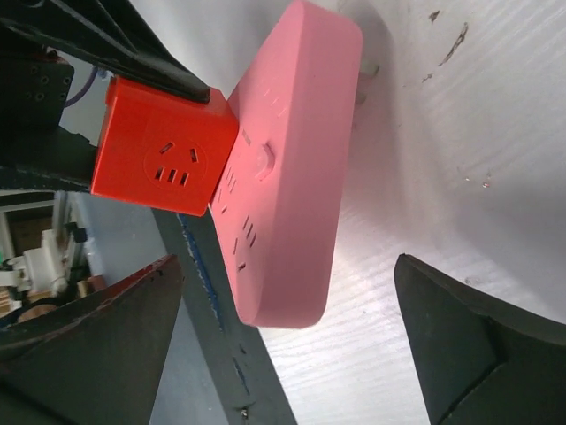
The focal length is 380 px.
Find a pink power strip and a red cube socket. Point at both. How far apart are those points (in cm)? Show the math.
Pink power strip: pixel (278, 195), depth ≈ 14.3 cm
Red cube socket: pixel (169, 135), depth ≈ 18.2 cm
Offset across the image ≈ 6.2 cm
Depth offset = 18.2 - 14.3 = 3.9 cm
Total distance = sqrt(offset across the image^2 + depth offset^2) = sqrt(6.2^2 + 3.9^2) = 7.3 cm
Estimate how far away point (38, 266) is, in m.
0.95
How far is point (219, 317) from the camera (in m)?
0.35
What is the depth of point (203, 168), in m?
0.20
